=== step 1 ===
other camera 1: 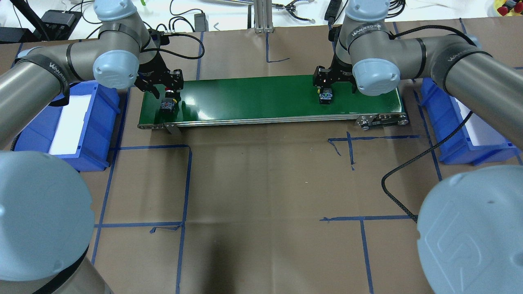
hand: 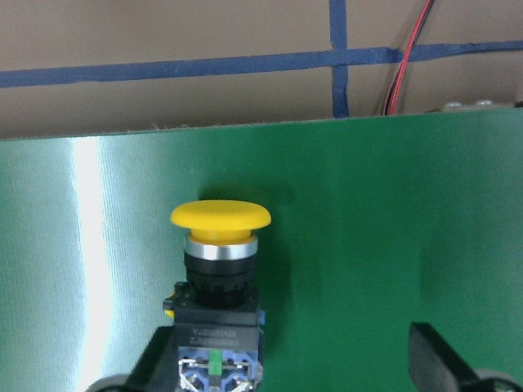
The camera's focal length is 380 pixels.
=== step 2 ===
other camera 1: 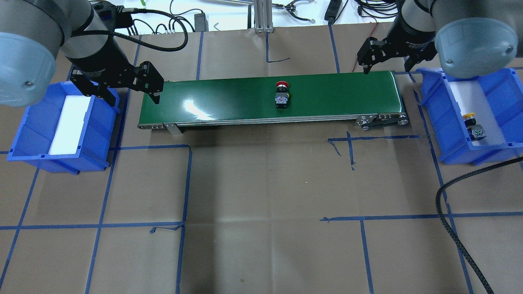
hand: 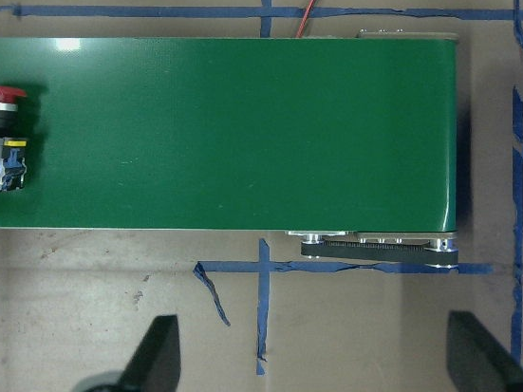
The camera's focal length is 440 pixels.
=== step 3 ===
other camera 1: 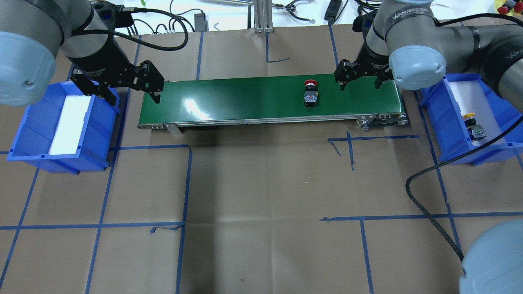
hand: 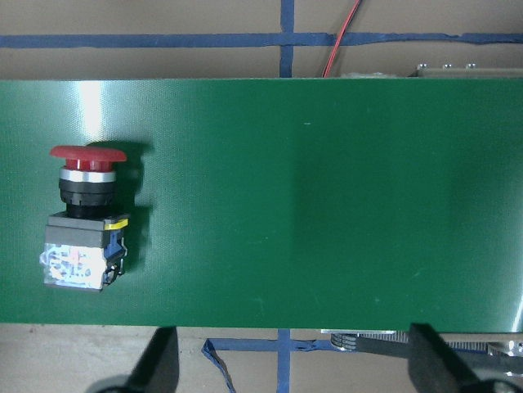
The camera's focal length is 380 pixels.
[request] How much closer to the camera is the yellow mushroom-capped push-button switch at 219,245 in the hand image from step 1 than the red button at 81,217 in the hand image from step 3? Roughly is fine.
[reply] 6cm
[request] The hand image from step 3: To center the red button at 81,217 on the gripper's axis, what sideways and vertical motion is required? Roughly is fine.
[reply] 11cm left, then 4cm up
